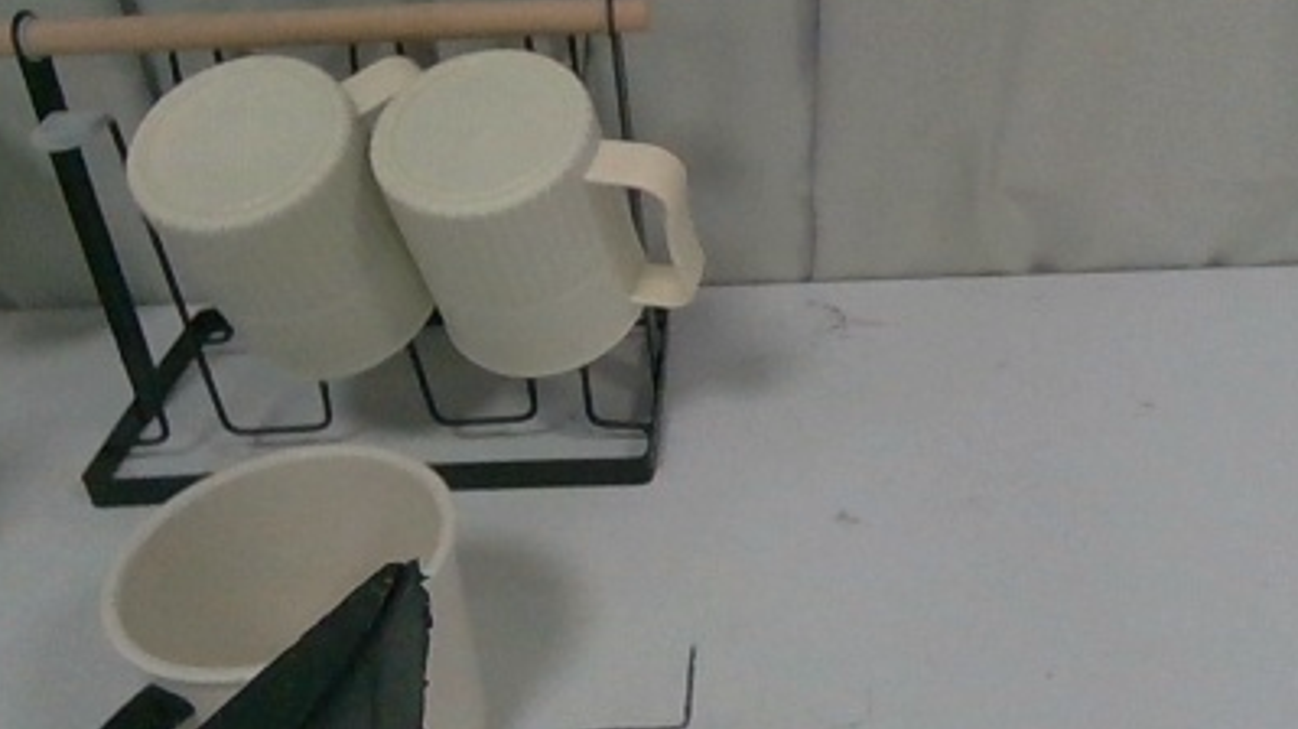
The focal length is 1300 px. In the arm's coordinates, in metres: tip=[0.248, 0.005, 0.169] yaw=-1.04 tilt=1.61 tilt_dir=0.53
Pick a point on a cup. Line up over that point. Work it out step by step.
Cup: at (278, 606)
Spot straight below the gripper: below the image
Error right in the image ≈ -0.174 m
Error up in the image ≈ 0.226 m
Image right, in the arm's axes = (cos(yaw), sin(yaw)) = (cos(-1.04), sin(-1.04)) = (0.506, -0.862)
Image up, in the arm's axes = (-sin(yaw), cos(yaw)) = (0.862, 0.506)
Move = error right * image right + error up * image up = -0.174 * (0.506, -0.862) + 0.226 * (0.862, 0.506) = (0.107, 0.264) m
New position = tip + move = (0.248, 0.005) + (0.107, 0.264) = (0.355, 0.269) m
Length of the move = sqrt(0.107^2 + 0.264^2) = 0.285 m
Already lined up (within 0.02 m)? 0.285 >= 0.02, so no
